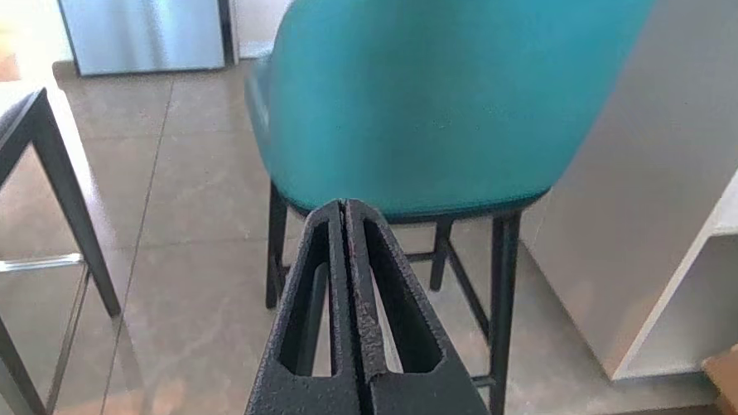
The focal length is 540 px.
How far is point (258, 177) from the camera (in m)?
1.71
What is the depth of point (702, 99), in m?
0.74
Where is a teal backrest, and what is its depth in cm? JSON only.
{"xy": [450, 54], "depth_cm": 48.2}
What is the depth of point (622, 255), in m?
0.94
